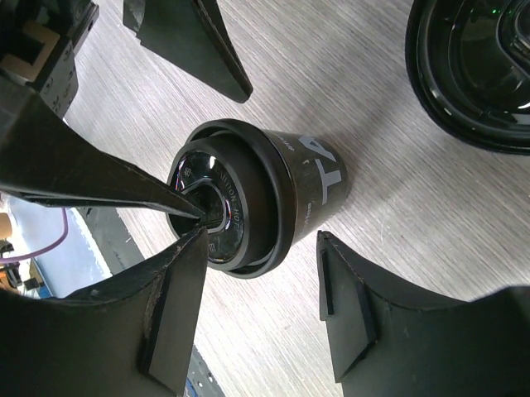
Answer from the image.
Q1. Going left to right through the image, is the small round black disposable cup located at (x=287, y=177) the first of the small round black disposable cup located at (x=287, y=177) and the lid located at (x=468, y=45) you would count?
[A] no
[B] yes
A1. [B] yes

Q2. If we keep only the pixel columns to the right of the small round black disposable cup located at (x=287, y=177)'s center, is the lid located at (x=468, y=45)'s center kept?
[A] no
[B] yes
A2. [B] yes

